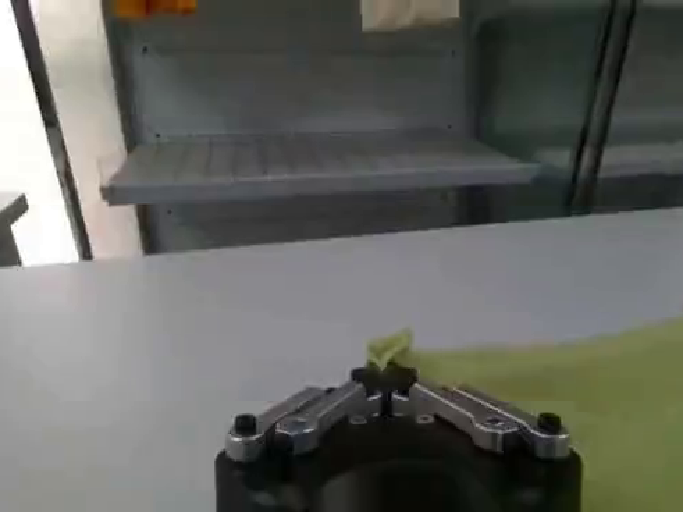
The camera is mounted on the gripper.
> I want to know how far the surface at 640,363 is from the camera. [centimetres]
27.9 cm, roughly.
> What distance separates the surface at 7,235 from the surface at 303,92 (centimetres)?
Straight line: 80.5 cm.
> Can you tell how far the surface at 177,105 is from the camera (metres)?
1.142 m or so.
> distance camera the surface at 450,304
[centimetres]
That's 35.7 cm.
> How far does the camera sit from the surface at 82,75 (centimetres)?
Looks like 114.8 cm.
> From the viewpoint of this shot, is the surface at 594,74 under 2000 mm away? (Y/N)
Y
